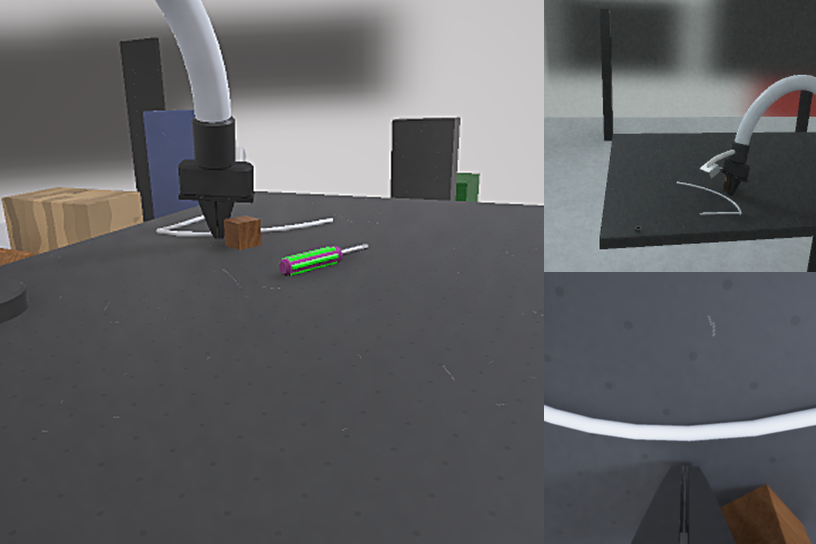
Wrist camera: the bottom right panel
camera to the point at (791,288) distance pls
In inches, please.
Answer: about 2.8 in
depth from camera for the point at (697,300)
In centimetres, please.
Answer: about 7.6 cm
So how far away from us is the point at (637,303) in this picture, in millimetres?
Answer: about 78 mm
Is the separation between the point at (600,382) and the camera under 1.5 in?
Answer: no
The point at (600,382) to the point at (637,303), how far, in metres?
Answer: about 0.034 m
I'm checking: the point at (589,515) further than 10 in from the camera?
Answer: no
